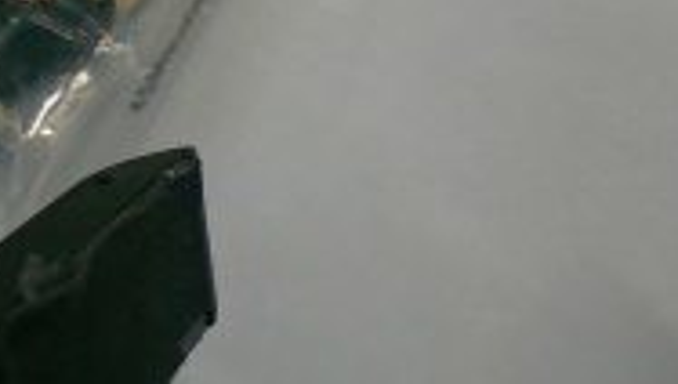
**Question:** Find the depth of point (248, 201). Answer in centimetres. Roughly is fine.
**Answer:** 18 cm

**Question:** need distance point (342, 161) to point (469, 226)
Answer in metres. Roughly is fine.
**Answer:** 0.03 m

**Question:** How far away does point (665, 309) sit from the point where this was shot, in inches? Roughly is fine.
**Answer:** 5 in

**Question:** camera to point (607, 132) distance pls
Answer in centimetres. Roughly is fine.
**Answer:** 16 cm

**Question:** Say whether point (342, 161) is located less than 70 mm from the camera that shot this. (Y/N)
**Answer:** N

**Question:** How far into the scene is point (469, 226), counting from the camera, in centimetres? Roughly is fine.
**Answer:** 16 cm

